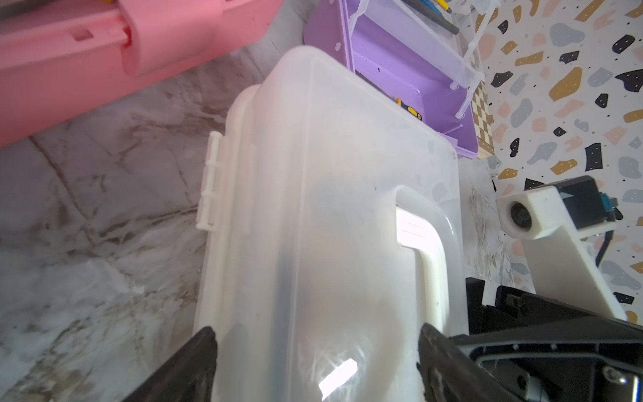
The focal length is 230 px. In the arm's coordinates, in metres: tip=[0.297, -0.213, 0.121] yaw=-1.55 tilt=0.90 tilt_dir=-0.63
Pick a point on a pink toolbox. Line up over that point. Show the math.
Pink toolbox: at (83, 52)
Spot straight below the gripper: (300, 329)
Error right in the picture ~ -0.093 m
Error up in the picture ~ 0.112 m
Picture right, in the arm's axes = (cos(yaw), sin(yaw)) = (cos(-1.55), sin(-1.55)) = (0.021, -1.000)
Picture up, in the arm's axes = (-sin(yaw), cos(yaw)) = (1.000, 0.021)
Move = error right * picture right + error up * picture up = -0.093 * (0.021, -1.000) + 0.112 * (1.000, 0.021) = (0.110, 0.095) m
New position = tip + move = (0.297, -0.213) + (0.110, 0.095) = (0.407, -0.118) m
Length of the move = sqrt(0.110**2 + 0.095**2) = 0.145 m
Lined up before the move (within 0.02 m)? 0.145 >= 0.02, so no
